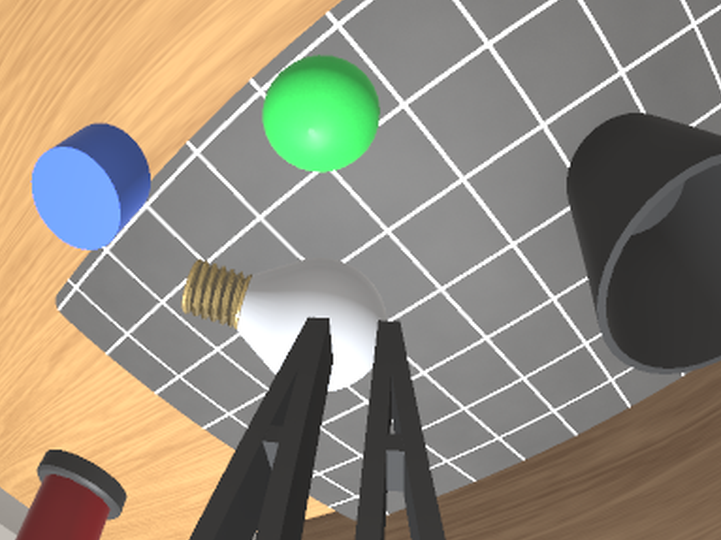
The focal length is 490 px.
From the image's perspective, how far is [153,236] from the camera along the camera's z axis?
23.3 cm

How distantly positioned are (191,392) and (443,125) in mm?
225

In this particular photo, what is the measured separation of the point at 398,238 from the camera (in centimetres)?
22.3

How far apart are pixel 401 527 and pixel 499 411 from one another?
0.513 m

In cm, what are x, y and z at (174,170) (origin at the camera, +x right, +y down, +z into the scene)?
(-8.6, -4.4, 21.2)

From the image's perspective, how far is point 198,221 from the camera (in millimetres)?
226

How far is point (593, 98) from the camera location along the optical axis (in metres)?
0.178

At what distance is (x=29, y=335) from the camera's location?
0.950 feet

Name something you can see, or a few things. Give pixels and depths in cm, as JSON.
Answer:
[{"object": "cylinder", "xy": [91, 185], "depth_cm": 18.4}, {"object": "cup", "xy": [689, 243], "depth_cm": 18.4}, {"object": "bulb", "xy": [288, 303], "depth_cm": 19.1}, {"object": "ball", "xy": [320, 113], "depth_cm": 15.1}]

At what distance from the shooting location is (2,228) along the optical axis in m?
0.241

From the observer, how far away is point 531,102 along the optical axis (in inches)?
7.19

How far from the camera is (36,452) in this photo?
1.264 feet

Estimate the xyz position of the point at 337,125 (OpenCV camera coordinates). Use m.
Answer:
(-0.008, -0.047, 0.154)
